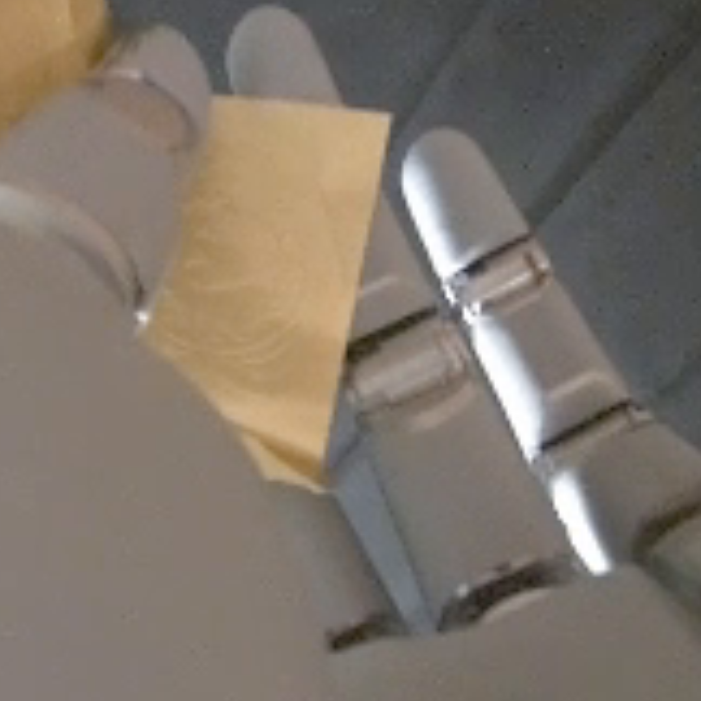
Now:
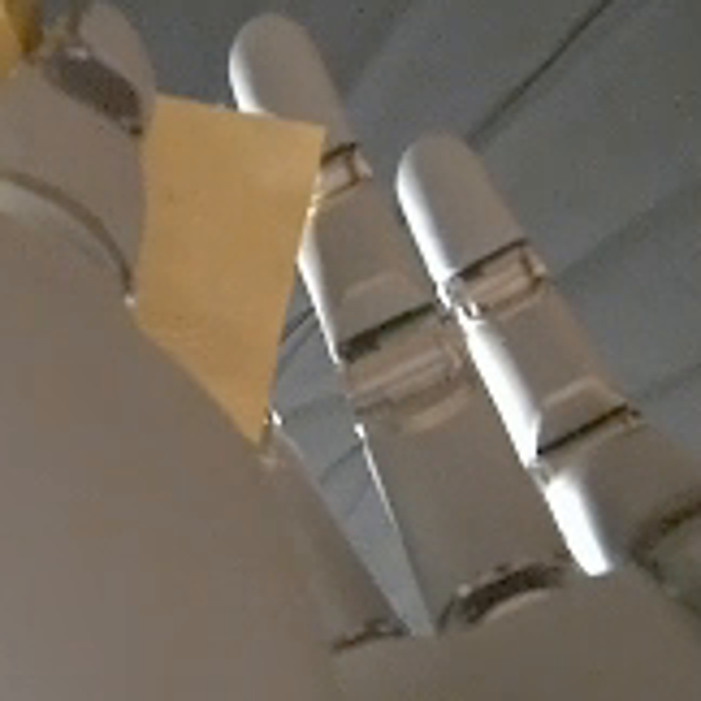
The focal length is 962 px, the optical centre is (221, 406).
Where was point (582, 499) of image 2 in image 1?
on the gripper
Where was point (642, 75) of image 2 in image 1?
hidden
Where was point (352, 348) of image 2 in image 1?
on the gripper
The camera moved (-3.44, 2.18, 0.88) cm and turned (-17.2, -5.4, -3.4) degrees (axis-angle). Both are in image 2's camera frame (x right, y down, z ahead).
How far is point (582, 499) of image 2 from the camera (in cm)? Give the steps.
Same point in image 1: it moves with the camera, so can't triangulate
Depth by eye ≈ 11.4 cm
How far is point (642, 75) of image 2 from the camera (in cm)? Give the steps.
Same point in image 1: hidden, so can't triangulate
Depth by eye ≈ 52.8 cm
